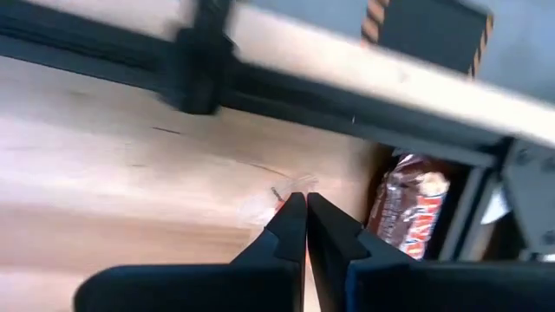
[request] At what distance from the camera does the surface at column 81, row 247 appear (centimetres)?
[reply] 13
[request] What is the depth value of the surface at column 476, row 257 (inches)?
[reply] 7
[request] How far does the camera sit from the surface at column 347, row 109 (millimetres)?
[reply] 130
